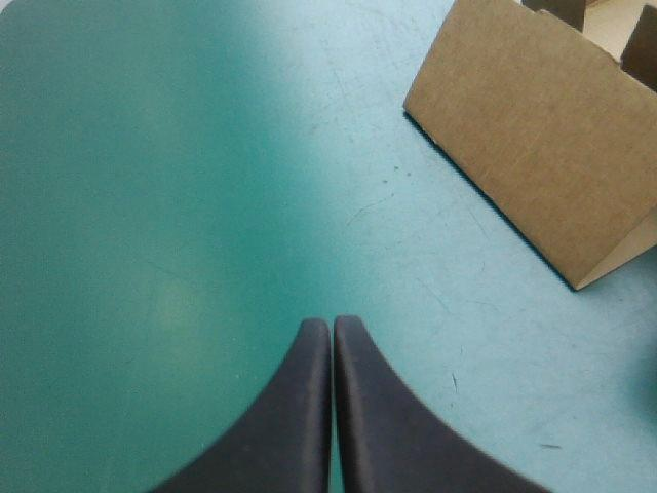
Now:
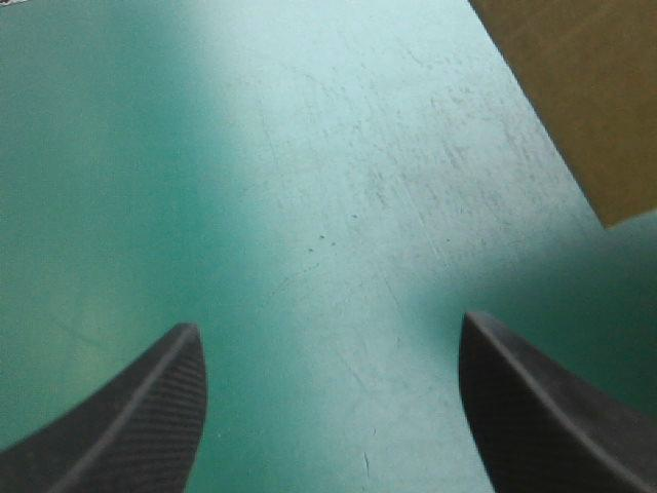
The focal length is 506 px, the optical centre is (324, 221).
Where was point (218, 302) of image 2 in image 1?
[294, 234]
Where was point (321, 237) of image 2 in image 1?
[396, 168]
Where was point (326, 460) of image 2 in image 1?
[412, 380]
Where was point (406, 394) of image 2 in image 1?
[494, 316]
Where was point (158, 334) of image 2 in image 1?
[238, 265]
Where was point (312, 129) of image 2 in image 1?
[381, 64]
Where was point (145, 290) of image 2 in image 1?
[223, 226]
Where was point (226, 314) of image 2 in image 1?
[303, 245]
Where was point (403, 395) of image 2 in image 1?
[492, 317]
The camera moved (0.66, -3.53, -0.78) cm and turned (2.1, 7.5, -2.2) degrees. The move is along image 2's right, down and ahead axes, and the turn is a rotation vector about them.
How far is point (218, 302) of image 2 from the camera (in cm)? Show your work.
In image 1: (294, 234)
Lens distortion: small
Without the rotation = (294, 234) rotated by (-2.1, -7.5, 2.2) degrees = (226, 251)
Parallax in y = 251 - 302 = -51 px
Pixels from centre = 251 - 221 = 30 px
Depth = (focal length * move down - pixels from centre * move ahead) / parallax = (506 * (-3.53) - 30 * (-0.78)) / (-51) = (-1786.18 - (-23.4)) / (-51) = -1762.78 / (-51) = 34.6 cm
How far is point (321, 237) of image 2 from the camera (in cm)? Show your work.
In image 1: (396, 168)
Lens distortion: small
Without the rotation = (396, 168) rotated by (-2.1, -7.5, 2.2) degrees = (331, 189)
Parallax in y = 189 - 237 = -48 px
Pixels from centre = 189 - 221 = -32 px
Depth = (focal length * move down - pixels from centre * move ahead) / parallax = (506 * (-3.53) - (-32) * (-0.78)) / (-48) = (-1786.18 - 24.96) / (-48) = -1811.14 / (-48) = 37.7 cm
